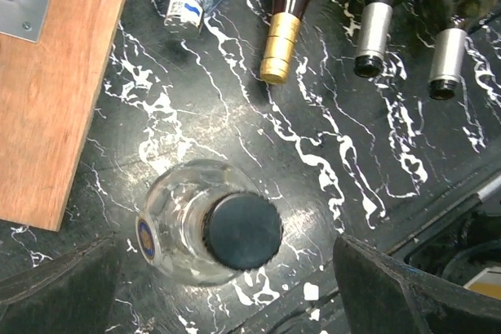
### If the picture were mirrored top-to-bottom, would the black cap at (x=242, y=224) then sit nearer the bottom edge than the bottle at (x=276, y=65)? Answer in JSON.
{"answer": "no"}

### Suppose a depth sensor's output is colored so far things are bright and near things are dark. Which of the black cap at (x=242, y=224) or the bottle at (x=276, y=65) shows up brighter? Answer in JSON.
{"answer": "the bottle"}

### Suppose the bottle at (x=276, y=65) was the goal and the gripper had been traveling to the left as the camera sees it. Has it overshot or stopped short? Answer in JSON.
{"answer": "overshot"}

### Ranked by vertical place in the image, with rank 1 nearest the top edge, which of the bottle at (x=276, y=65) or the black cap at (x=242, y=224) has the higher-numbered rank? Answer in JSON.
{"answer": "the black cap"}

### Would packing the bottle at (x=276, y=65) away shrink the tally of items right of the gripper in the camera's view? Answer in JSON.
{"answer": "yes"}

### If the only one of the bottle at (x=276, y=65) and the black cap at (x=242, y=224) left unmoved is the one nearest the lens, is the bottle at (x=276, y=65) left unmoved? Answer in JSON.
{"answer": "no"}

